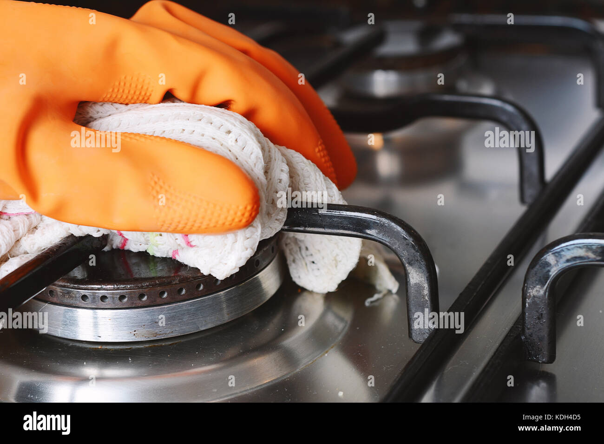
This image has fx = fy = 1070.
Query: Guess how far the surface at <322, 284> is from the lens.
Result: 43.1 centimeters
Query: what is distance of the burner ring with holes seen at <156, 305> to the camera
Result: 39.4 centimeters
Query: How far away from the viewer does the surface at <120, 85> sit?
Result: 38.6 centimeters
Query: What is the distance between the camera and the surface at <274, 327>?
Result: 41.9 centimeters
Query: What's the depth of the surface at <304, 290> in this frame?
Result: 44.3 centimeters
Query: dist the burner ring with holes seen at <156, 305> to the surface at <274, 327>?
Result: 5.1 centimeters
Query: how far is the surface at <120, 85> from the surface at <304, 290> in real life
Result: 11.7 centimeters
